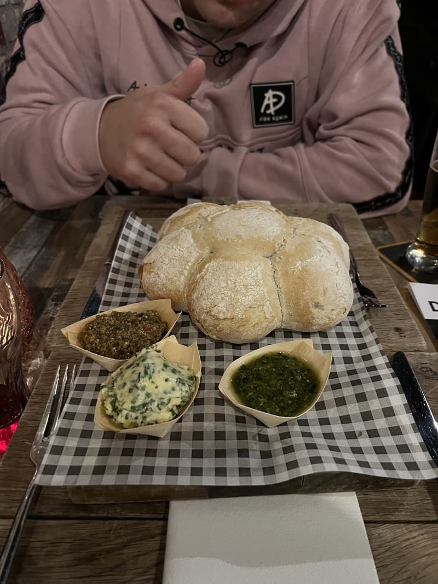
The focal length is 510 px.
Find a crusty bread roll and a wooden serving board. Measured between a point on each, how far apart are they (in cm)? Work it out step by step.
Crusty bread roll: at (248, 271), depth ≈ 42.4 cm
Wooden serving board: at (383, 323), depth ≈ 46.6 cm
Gap across the image ≈ 13.3 cm
Depth gap = 46.6 - 42.4 = 4.2 cm
Distance = √(gap across the image² + depth gap²) = √(13.3² + 4.2²) = 13.9 cm
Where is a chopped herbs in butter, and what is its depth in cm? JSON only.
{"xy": [147, 389], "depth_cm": 36.1}
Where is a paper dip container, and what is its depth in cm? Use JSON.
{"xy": [132, 307], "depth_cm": 44.8}
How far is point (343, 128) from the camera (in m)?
0.609
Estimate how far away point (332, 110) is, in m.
0.609
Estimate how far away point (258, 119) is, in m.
0.633
